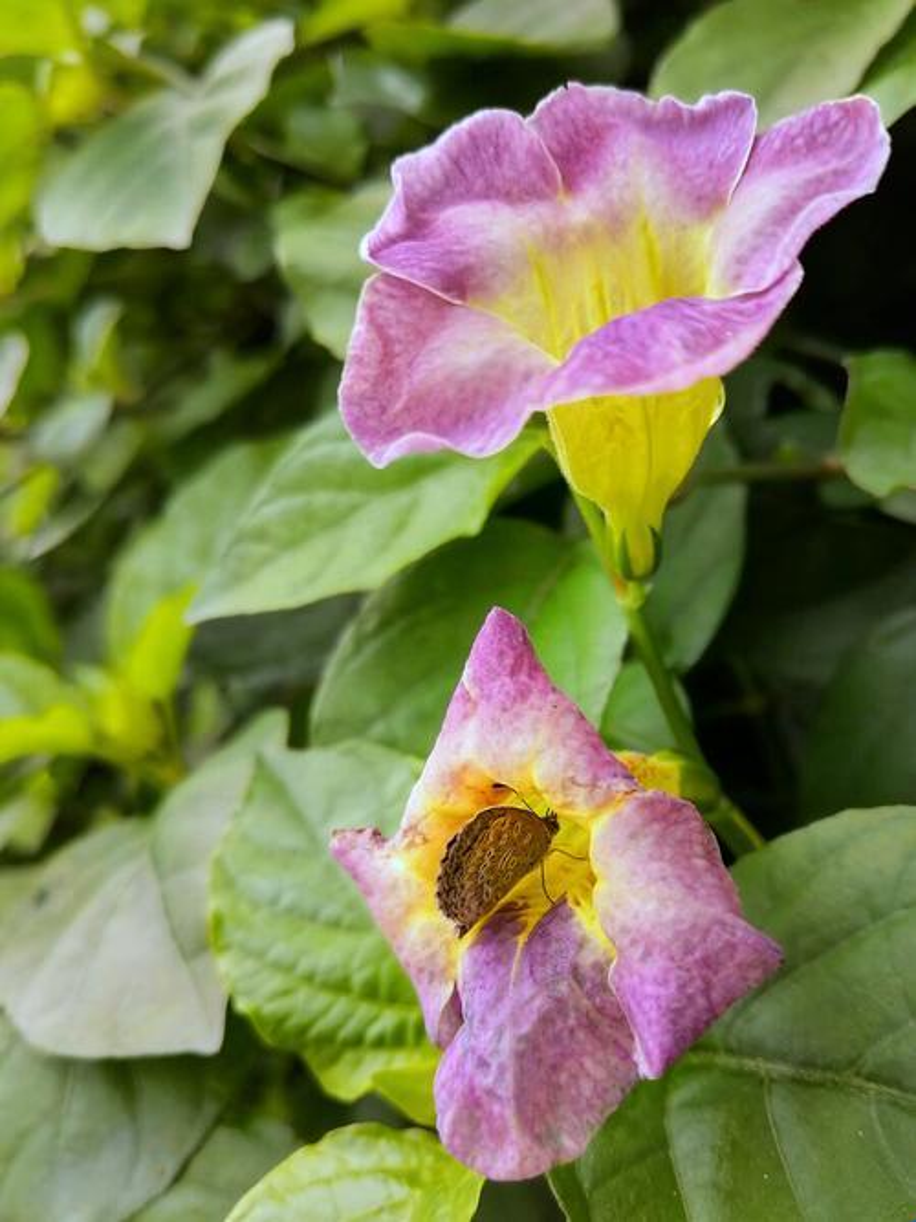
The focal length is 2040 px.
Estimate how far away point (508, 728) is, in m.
0.176
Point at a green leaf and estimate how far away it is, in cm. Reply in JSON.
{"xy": [317, 926], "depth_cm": 21.5}
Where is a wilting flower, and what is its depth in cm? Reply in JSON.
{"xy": [559, 924], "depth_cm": 17.7}
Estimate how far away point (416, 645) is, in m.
0.232
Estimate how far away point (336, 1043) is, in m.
0.212
